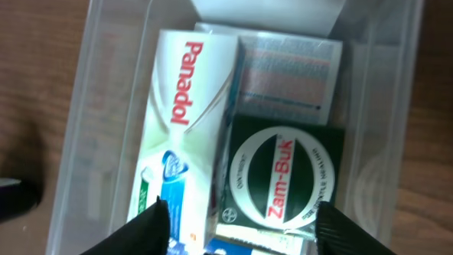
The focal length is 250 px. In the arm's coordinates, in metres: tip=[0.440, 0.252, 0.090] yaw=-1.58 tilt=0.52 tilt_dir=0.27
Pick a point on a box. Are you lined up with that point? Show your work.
Box: pixel (369, 20)
Where the gripper would land: (253, 199)
Offset right in the image ≈ 0.080 m
Offset up in the image ≈ 0.123 m
Image right, in the arm's axes = (cos(yaw), sin(yaw)) = (cos(-1.58), sin(-1.58)) = (-0.009, -1.000)
Image up, in the arm's axes = (-sin(yaw), cos(yaw)) = (1.000, -0.009)
Move = offset right × image right + offset up × image up = 0.080 × (-0.009, -1.000) + 0.123 × (1.000, -0.009) = (0.122, -0.081) m
New position = tip + move = (0.440, 0.252) + (0.122, -0.081) = (0.562, 0.171) m
Length of the move = √(0.122² + (-0.081)²) = 0.146 m
Lined up (within 0.02 m)? 0.146 ≥ 0.02, so no
